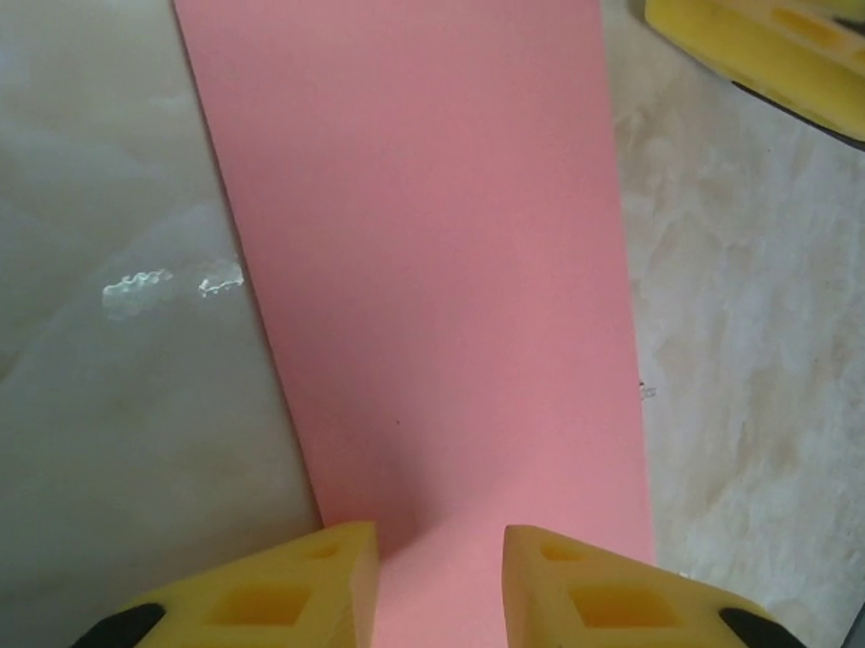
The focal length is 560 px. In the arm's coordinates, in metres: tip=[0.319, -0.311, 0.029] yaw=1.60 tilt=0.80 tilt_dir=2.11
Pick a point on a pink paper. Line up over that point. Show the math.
Pink paper: pixel (415, 148)
Spot straight below the gripper: (395, 526)
Gap right in the image ≈ 0.004 m
Gap up in the image ≈ 0.069 m
Image right, in the arm's axes = (cos(yaw), sin(yaw)) = (cos(1.60), sin(1.60)) = (-0.029, 1.000)
Image up, in the arm's axes = (-sin(yaw), cos(yaw)) = (-1.000, -0.029)
Move = gap right × image right + gap up × image up = 0.004 × (-0.029, 1.000) + 0.069 × (-1.000, -0.029) = (-0.069, 0.002) m
Goal = tip + move = (0.319, -0.311) + (-0.069, 0.002) = (0.250, -0.309) m
Length of the move = √((-0.069)² + 0.002²) = 0.069 m
Lined up already (within 0.02 m)? 0.069 ≥ 0.02, so no
